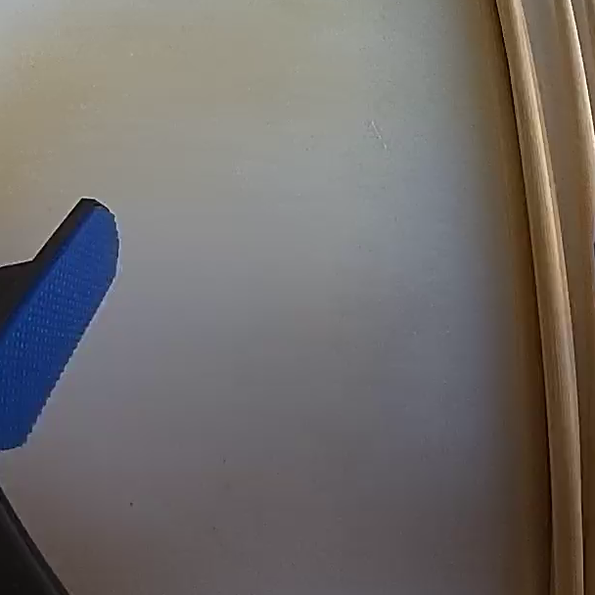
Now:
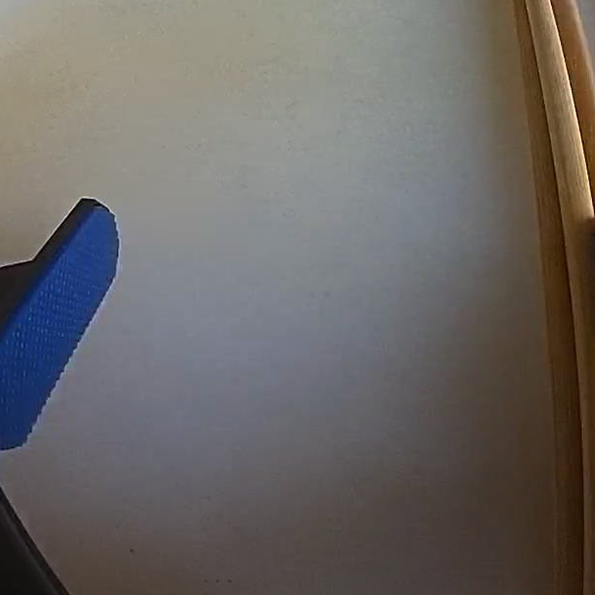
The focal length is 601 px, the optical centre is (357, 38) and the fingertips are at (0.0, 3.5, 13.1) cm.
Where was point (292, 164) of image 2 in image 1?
[277, 176]
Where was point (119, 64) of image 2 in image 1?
[119, 80]
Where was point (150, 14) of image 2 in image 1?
[146, 35]
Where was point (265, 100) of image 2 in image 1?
[253, 118]
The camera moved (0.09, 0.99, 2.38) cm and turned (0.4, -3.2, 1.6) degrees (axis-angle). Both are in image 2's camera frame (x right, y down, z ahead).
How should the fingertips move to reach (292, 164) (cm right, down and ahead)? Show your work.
In image 1: (277, 176)
Lens distortion: too large to triangulate
Depth by eye: about 13.8 cm
Right of the camera = (x - centre x) * depth / focal length = (292 - 357) * 13.8 / 601 = -1.5 cm
Down from the camera = (y - centre y) * depth / focal length = (164 - 38) * 13.8 / 601 = 2.9 cm
From the fingertips = (right, down, depth) - fingertips = (-1.5, 2.9, 13.8) - (0.0, 3.5, 13.1) = (-1.5, -0.6, 0.7) cm
Is that point where the fingertips would close? maybe
